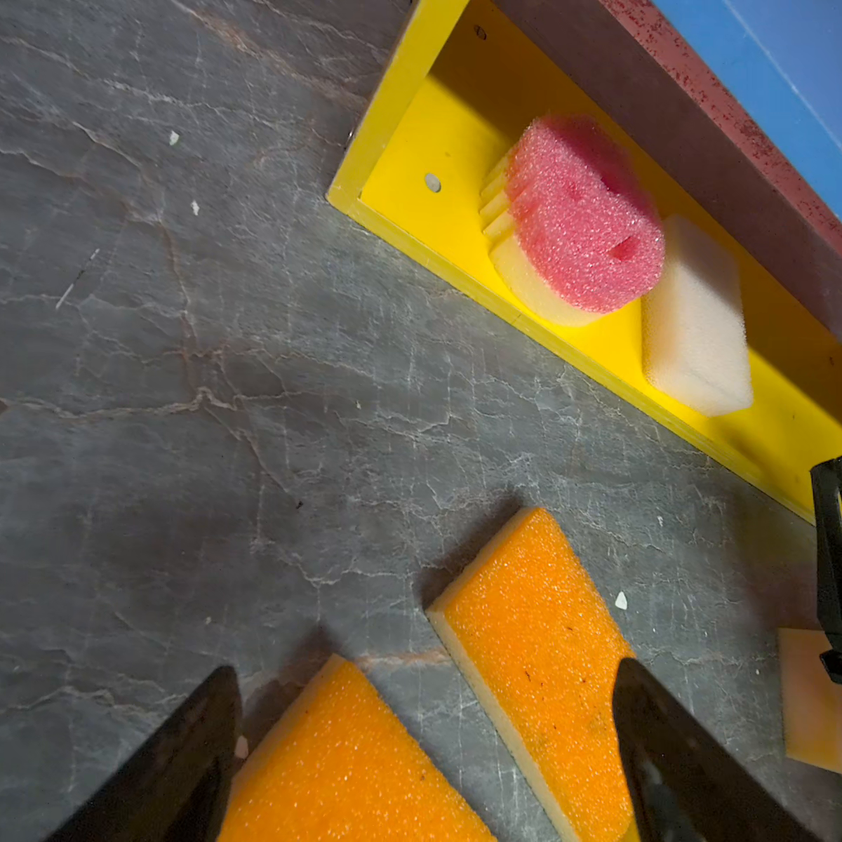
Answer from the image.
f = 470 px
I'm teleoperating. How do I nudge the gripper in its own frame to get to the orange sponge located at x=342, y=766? 0.025 meters left / 0.068 meters down / 0.025 meters forward.
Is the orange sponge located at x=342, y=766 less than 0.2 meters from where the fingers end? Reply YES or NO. YES.
